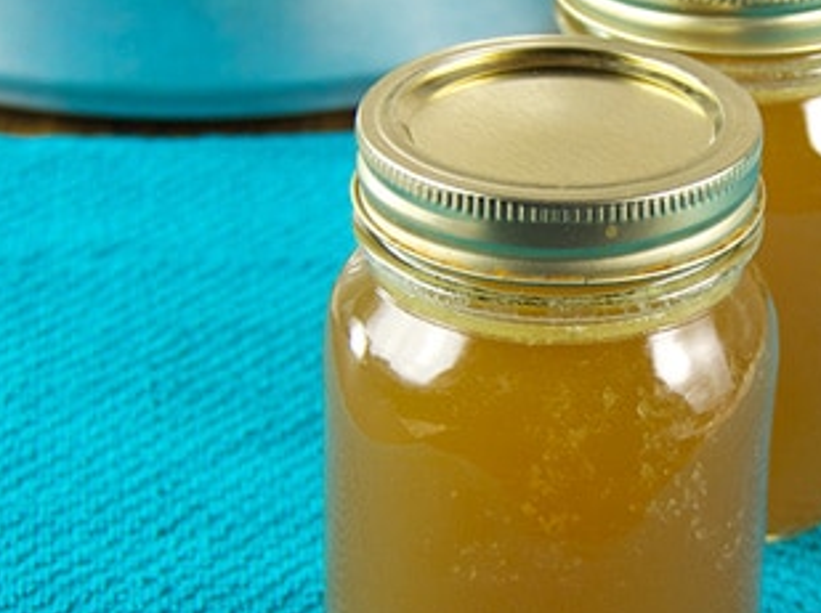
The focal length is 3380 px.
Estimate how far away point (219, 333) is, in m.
0.819
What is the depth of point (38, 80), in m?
0.925
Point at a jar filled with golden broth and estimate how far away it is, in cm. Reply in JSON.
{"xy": [548, 425], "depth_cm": 61.4}
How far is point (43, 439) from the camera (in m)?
0.770
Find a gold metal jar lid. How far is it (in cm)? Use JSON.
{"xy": [556, 160], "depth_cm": 61.7}
